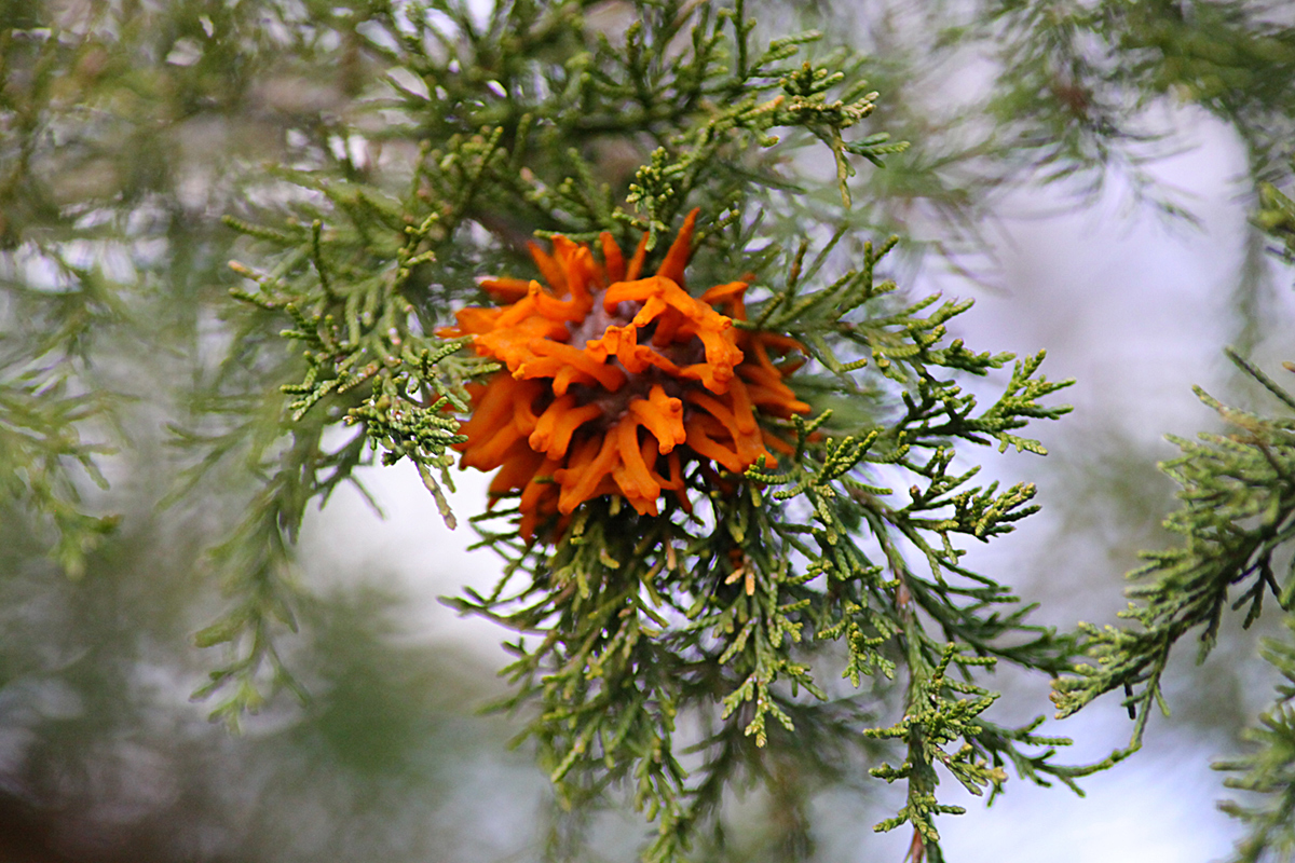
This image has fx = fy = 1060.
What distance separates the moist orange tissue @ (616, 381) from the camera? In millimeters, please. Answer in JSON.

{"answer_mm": 137}

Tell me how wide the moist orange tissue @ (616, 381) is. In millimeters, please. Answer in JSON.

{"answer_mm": 43}

